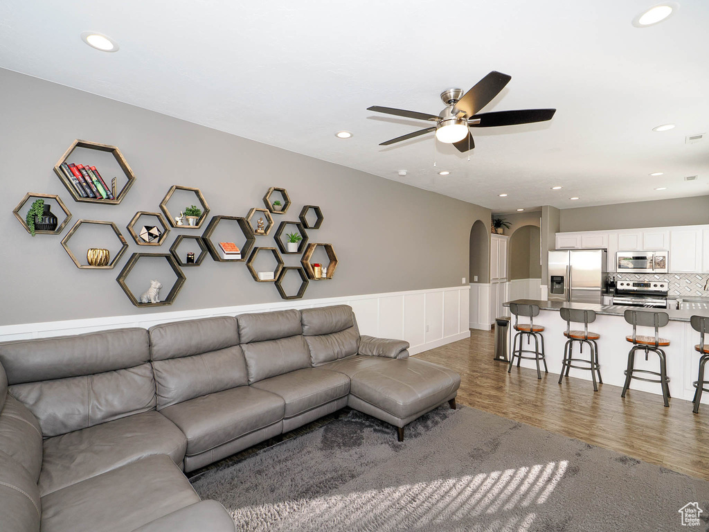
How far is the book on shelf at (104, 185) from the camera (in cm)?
277.5
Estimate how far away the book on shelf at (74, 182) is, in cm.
262.9
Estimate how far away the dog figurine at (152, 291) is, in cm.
302.9
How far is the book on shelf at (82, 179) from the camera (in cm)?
266.2
